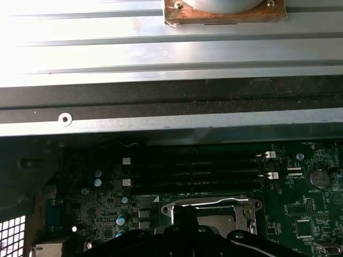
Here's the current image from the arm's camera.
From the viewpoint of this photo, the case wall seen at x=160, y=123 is 0.078 meters away.
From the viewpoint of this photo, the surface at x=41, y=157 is 0.153 meters away.
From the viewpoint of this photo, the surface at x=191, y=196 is 0.216 meters away.
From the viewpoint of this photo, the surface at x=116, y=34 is 0.272 meters away.
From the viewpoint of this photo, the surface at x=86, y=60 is 0.266 meters away.
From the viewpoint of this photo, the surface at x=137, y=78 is 0.262 meters away.
